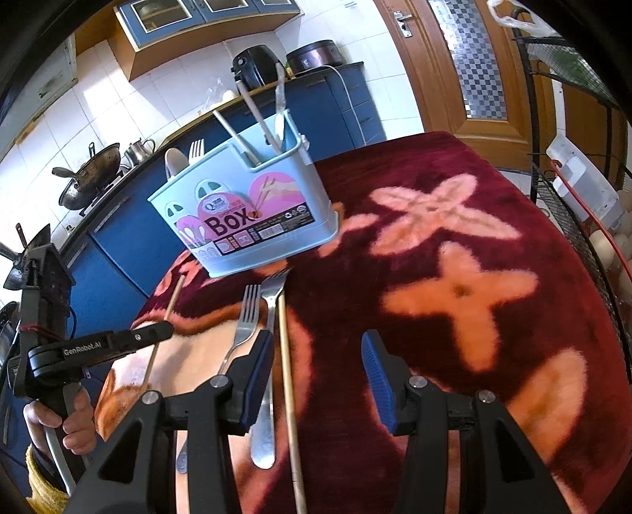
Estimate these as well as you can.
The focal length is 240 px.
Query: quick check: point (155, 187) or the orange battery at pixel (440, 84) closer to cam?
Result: orange battery not found
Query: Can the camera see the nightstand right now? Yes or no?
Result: no
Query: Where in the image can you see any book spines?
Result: not in view
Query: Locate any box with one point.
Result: (252, 213)
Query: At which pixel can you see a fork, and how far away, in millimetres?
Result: (263, 440), 126 millimetres
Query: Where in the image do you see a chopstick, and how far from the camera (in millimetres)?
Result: (173, 297), 300 millimetres
